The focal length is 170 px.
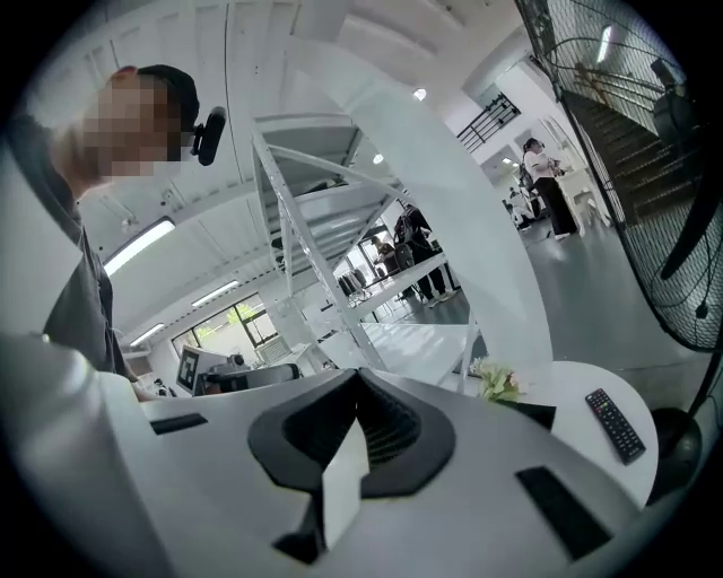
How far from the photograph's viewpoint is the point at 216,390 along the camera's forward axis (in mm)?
165

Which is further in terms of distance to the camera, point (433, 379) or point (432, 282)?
point (432, 282)

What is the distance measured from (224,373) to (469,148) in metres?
6.817

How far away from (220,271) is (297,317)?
7.438 feet

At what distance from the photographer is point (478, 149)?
3.727 metres

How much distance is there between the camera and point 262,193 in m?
0.848

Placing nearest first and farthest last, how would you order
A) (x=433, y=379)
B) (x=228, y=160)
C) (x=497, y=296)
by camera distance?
(x=497, y=296) < (x=433, y=379) < (x=228, y=160)

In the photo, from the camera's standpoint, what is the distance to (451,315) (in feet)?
6.297

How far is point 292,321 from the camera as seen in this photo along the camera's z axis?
4.470 metres

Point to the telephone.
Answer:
(531,412)

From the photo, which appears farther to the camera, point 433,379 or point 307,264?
point 307,264

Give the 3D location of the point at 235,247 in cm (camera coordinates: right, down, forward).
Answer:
(-249.3, -77.1, 285.4)

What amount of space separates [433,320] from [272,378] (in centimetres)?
217.6

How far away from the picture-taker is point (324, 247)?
1.199m

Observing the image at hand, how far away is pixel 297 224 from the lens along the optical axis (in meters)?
0.458

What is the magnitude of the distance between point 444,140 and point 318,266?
591 millimetres

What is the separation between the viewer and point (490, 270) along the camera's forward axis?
49.7cm

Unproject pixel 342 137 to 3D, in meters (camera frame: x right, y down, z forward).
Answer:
(-0.112, -0.854, 0.782)
